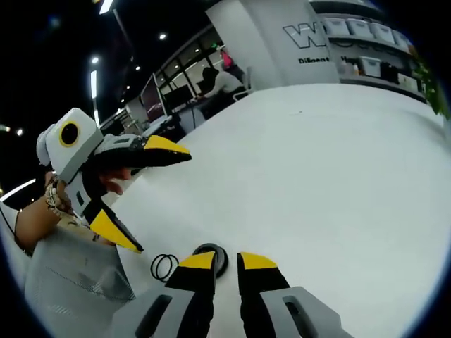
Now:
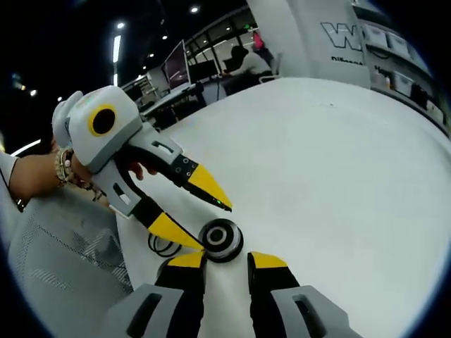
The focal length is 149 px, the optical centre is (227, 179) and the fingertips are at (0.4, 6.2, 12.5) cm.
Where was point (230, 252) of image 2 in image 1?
[217, 269]
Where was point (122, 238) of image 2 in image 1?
[128, 270]
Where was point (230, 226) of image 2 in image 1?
[215, 249]
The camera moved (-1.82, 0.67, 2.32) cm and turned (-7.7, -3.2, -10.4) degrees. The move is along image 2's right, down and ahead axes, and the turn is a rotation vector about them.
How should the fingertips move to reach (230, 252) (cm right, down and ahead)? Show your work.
In image 1: (217, 269)
Lens distortion: too large to triangulate
Depth by eye ~ 11.9 cm
Right of the camera ~ 0.3 cm
Down from the camera ~ 6.4 cm
From the fingertips = (right, down, depth) - fingertips = (0.3, 6.4, 11.9) - (0.4, 6.2, 12.5) = (-0.1, 0.2, -0.6) cm
Between the fingers? yes
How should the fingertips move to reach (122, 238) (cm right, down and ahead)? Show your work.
In image 1: (128, 270)
Lens distortion: too large to triangulate
Depth by eye ~ 18.3 cm
Right of the camera ~ -16.8 cm
Down from the camera ~ 9.5 cm
From the fingertips = (right, down, depth) - fingertips = (-16.8, 9.5, 18.3) - (0.4, 6.2, 12.5) = (-17.2, 3.3, 5.8) cm
Between the fingers? no
